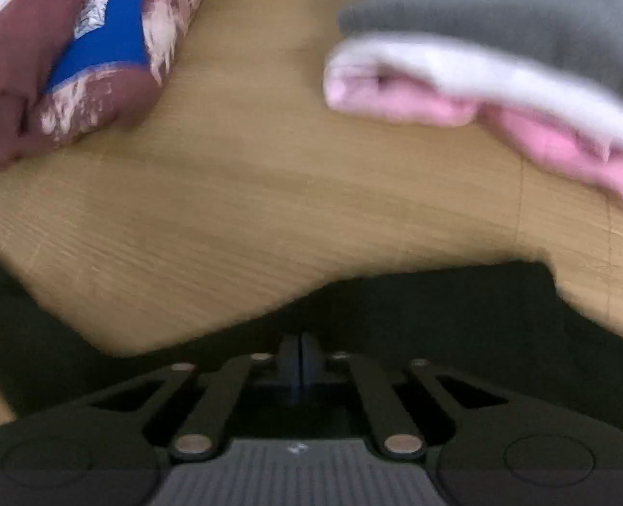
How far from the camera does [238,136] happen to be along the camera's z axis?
0.215 m

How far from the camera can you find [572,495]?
0.036 meters

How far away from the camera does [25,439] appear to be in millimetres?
47

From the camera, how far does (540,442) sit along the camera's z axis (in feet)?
0.168

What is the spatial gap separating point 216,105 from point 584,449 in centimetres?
27.0

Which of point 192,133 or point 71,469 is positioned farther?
point 192,133

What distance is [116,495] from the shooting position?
1.58 inches

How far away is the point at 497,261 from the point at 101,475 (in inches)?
6.47

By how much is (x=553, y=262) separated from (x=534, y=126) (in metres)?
0.081

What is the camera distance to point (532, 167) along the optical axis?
173 mm

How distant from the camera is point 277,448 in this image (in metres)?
0.057

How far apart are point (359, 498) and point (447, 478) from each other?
0.015m

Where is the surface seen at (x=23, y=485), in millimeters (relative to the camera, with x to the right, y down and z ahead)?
(-48, 38, 36)

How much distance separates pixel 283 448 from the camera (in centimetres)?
5.7

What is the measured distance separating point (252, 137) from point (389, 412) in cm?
18.5

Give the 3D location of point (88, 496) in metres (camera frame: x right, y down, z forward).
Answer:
(-0.035, 0.037, 0.038)

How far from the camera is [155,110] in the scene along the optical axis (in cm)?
25.7

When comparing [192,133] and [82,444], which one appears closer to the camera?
[82,444]

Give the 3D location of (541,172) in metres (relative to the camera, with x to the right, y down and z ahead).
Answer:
(0.131, -0.048, 0.171)

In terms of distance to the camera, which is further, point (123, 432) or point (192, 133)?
point (192, 133)

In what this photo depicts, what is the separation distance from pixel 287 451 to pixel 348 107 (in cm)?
19.9
